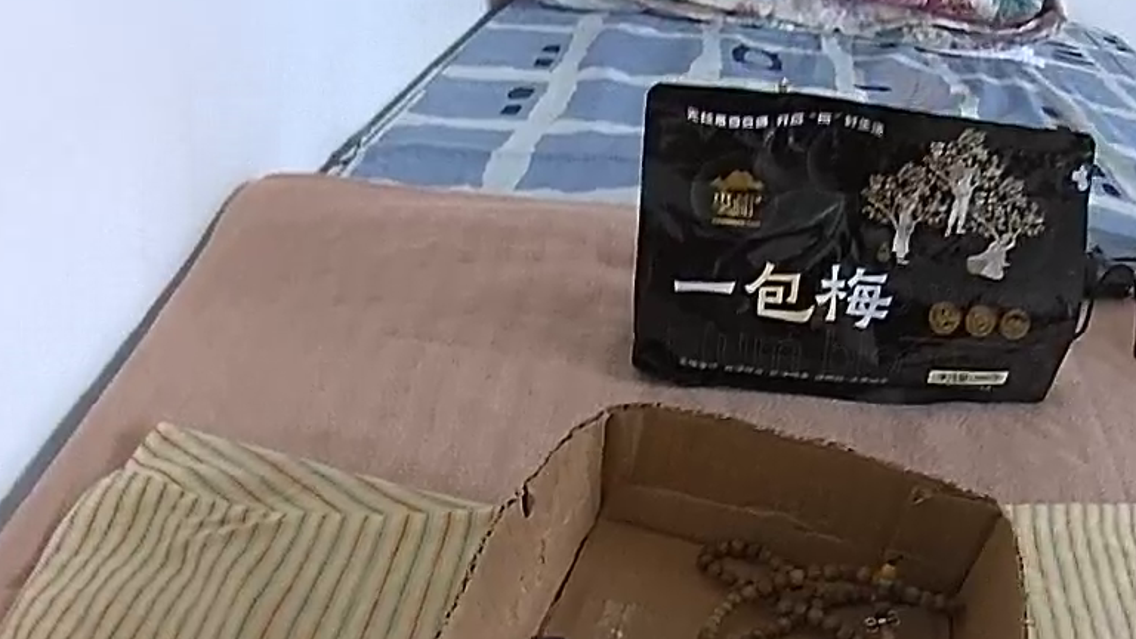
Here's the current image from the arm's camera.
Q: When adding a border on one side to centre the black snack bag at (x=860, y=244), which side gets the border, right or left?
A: right
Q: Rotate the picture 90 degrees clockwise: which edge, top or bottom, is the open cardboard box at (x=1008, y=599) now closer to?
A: bottom
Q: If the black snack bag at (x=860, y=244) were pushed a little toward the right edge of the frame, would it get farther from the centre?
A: yes
